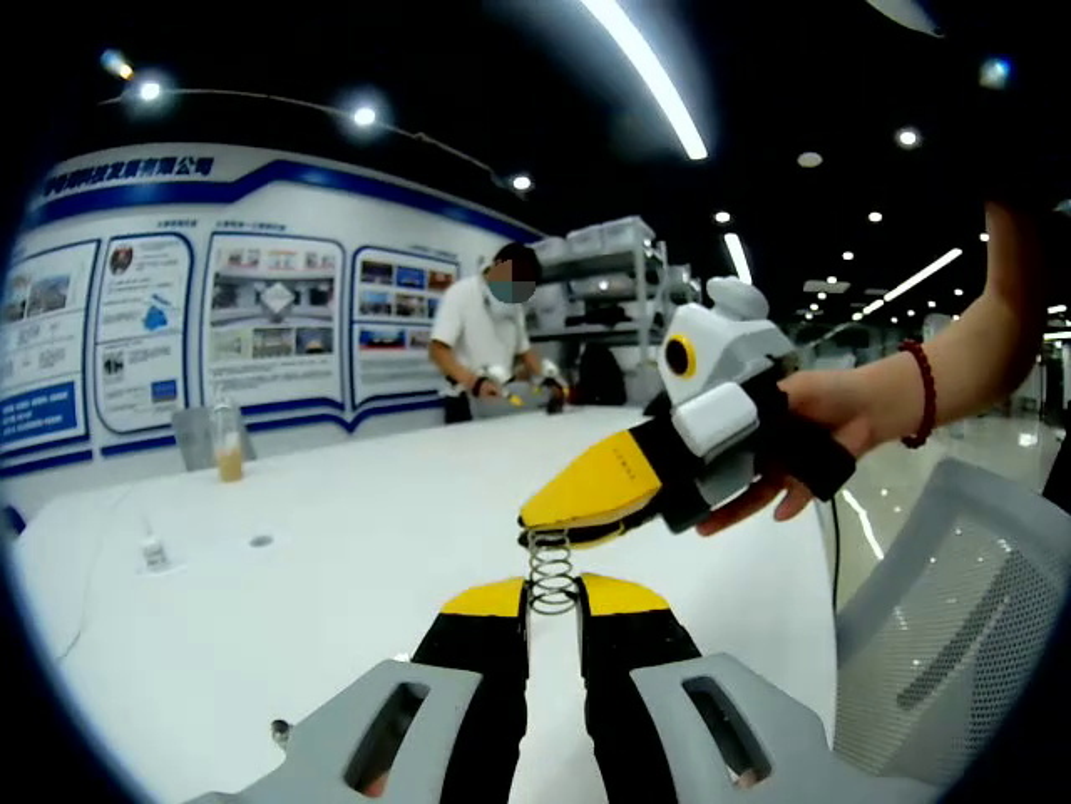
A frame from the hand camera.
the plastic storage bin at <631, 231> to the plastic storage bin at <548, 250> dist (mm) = 724
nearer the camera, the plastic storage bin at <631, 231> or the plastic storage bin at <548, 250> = plastic storage bin at <631, 231>
